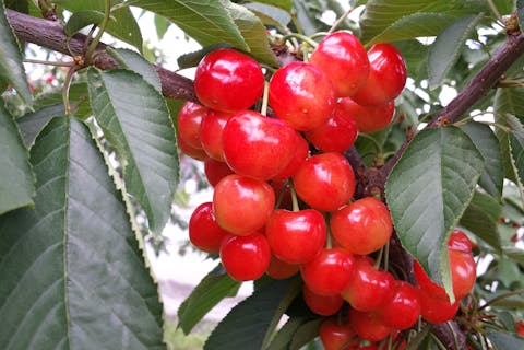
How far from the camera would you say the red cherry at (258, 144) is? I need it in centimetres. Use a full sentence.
From where the picture was taken, the red cherry at (258, 144) is about 29.8 cm away.
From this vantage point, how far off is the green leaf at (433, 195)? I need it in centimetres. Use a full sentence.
The green leaf at (433, 195) lies at roughly 30.8 cm from the camera.
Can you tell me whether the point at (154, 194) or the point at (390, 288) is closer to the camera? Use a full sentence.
Of the point at (154, 194) and the point at (390, 288), the shallower in depth is the point at (154, 194).
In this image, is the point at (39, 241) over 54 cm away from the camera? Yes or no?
No.
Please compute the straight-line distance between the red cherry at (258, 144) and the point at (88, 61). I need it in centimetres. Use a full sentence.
Measured point to point, the red cherry at (258, 144) and the point at (88, 61) are 6.7 cm apart.
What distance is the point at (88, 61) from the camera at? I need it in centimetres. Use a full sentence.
The depth of the point at (88, 61) is 31.2 cm.
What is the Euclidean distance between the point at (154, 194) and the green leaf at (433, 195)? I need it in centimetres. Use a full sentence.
A straight line from the point at (154, 194) to the green leaf at (433, 195) would be 9.8 cm long.
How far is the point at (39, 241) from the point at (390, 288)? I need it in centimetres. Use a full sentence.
A straight line from the point at (39, 241) to the point at (390, 288) would be 14.8 cm long.
